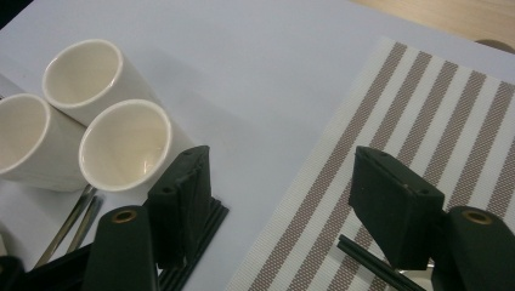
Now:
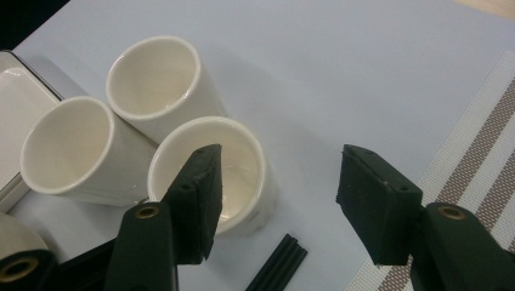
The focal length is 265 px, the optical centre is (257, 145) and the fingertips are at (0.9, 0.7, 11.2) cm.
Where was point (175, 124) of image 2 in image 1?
[102, 108]
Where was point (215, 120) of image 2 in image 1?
[137, 102]
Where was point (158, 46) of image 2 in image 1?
[87, 48]
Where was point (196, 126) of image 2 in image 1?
[119, 109]
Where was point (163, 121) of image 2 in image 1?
[93, 108]
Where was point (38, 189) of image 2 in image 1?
out of view
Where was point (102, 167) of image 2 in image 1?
[38, 149]
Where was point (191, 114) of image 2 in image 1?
[116, 99]
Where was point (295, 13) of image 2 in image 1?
[218, 15]
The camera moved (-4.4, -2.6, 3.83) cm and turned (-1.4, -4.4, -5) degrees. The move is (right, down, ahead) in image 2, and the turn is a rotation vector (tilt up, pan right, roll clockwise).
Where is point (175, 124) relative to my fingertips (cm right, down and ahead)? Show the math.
Match in image 1: (102, 108)
Lens distortion: small
Corrected for the turn = (102, 108) rotated by (1.4, 4.4, 5) degrees = (131, 91)
Parallax in x = 131 - 175 = -44 px
Pixels from centre = 131 - 257 = -126 px
Depth = (focal length × move right - pixels from centre × move ahead) / parallax = (265 × (-4.4) - (-126) × 3.83) / (-44) = (-1166 - (-482.58)) / (-44) = -683.42 / (-44) = 15.5 cm
Right of the camera = (x - centre x) × depth / focal length = (175 - 257) × 15.5 / 265 = -4.8 cm
Down from the camera = (y - centre y) × depth / focal length = (124 - 145) × 15.5 / 265 = -1.2 cm
From the fingertips = (right, down, depth) - fingertips = (-4.8, -1.2, 15.5) - (0.9, 0.7, 11.2) = (-5.7, -1.9, 4.3) cm
Between the fingers? no
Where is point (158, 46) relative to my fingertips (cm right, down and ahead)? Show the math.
Match in image 1: (87, 48)
Lens distortion: small
Corrected for the turn = (87, 48) rotated by (1.4, 4.4, 5) degrees = (122, 32)
Parallax in x = 122 - 158 = -36 px
Pixels from centre = 122 - 257 = -135 px
Depth = (focal length × move right - pixels from centre × move ahead) / parallax = (265 × (-4.4) - (-135) × 3.83) / (-36) = (-1166 - (-517.05)) / (-36) = -648.95 / (-36) = 18.0 cm
Right of the camera = (x - centre x) × depth / focal length = (158 - 257) × 18.0 / 265 = -6.7 cm
Down from the camera = (y - centre y) × depth / focal length = (46 - 145) × 18.0 / 265 = -6.7 cm
From the fingertips = (right, down, depth) - fingertips = (-6.7, -6.7, 18.0) - (0.9, 0.7, 11.2) = (-7.6, -7.4, 6.8) cm
Between the fingers? no
